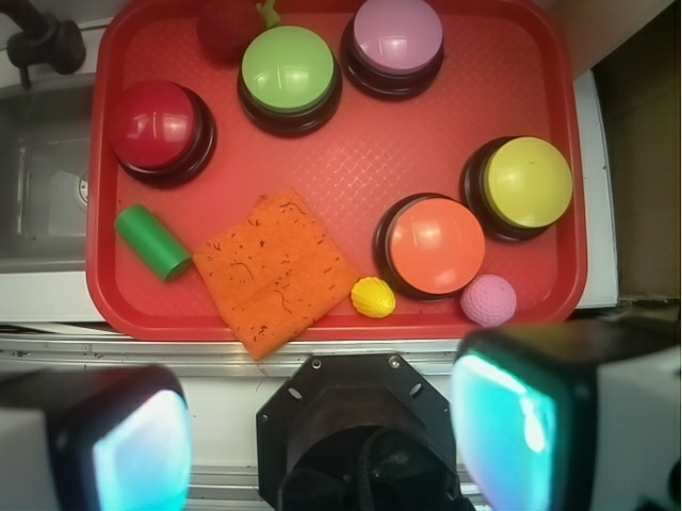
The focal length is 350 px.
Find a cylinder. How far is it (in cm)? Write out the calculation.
Pixel: (152, 242)
Edges: (123, 210), (181, 273)
Size in pixels = √((181 − 123)² + (273 − 210)²) = 86 px
Real size ≈ 6.4 cm
Distance = focal length × real size / size in pixels = 350 × 6.4 / 86 = 26.0 cm
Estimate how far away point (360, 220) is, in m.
0.292
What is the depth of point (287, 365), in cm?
28.1
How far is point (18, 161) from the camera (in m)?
0.332
